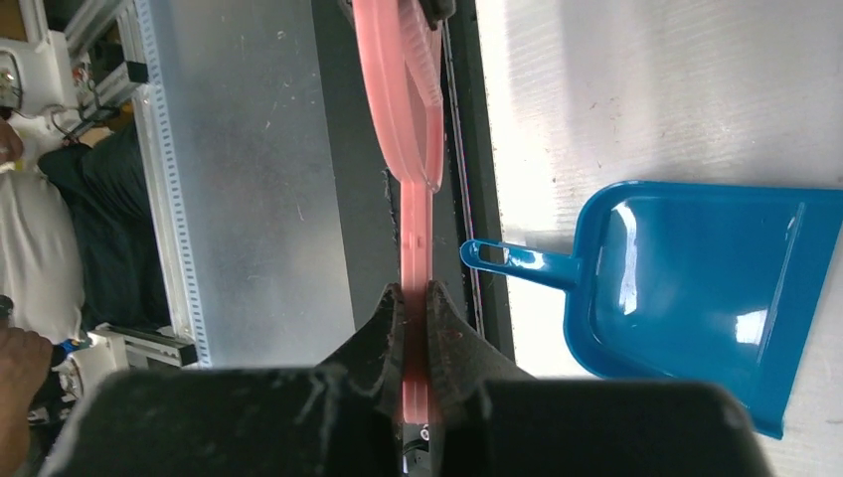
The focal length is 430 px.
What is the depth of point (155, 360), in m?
0.674
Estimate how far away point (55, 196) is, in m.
0.858
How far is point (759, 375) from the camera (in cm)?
22.0
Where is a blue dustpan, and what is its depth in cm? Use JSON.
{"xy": [689, 275], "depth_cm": 23.3}
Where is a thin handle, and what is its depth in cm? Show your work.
Location: (549, 268)
Edges: (461, 251), (581, 275)
Size in the image = sqrt((581 - 461)^2 + (275 - 251)^2) = 122 px
True size: about 7.8 cm
Distance = focal length * true size / size in the image = 430 * 7.8 / 122 = 27.5 cm
